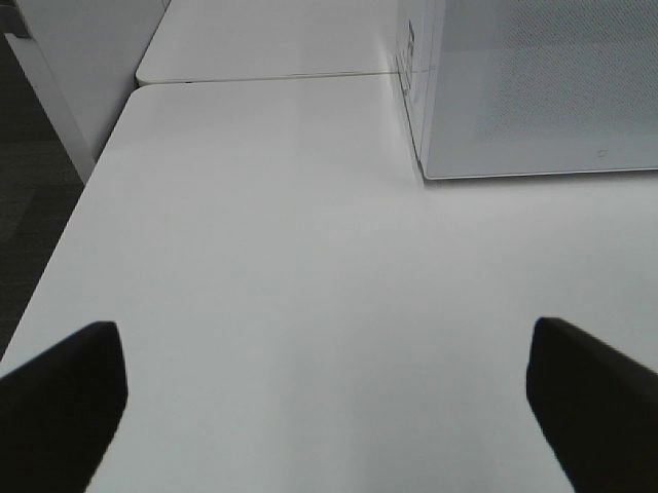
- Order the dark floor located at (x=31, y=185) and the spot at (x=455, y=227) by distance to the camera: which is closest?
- The spot at (x=455, y=227) is nearer.
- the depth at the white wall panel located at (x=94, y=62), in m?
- Estimated at 0.621 m.
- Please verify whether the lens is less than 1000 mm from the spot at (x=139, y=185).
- yes
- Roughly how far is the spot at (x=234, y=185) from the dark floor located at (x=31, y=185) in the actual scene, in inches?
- My estimate is 56.2 in.
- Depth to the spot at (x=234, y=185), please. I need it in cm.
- The depth is 55.6 cm.
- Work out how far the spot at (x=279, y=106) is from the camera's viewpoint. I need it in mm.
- 663 mm from the camera.
